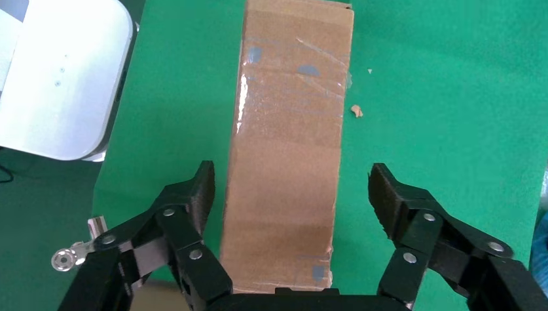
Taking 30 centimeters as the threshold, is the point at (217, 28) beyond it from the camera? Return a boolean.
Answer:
True
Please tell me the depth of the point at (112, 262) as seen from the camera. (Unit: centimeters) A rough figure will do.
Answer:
~8 centimeters.
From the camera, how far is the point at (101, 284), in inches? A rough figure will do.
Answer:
~3 inches.
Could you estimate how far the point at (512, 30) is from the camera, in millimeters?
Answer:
~405 millimeters.
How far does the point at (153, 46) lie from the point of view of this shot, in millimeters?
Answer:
~391 millimeters.
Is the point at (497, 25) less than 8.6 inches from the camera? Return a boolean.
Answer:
False
